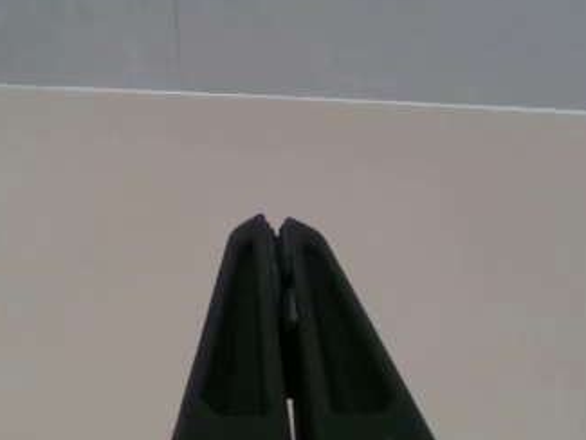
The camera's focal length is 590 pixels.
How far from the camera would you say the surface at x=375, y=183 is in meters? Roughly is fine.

0.57m

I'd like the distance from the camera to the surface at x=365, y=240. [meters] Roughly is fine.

0.50m

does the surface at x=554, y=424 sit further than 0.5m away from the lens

no

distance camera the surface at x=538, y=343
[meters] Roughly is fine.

0.41m

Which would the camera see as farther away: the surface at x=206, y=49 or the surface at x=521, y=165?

the surface at x=206, y=49

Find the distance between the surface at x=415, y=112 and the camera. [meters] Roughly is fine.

0.69m

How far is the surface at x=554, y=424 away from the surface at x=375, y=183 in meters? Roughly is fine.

0.28m

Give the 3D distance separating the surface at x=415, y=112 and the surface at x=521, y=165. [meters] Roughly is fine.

0.14m

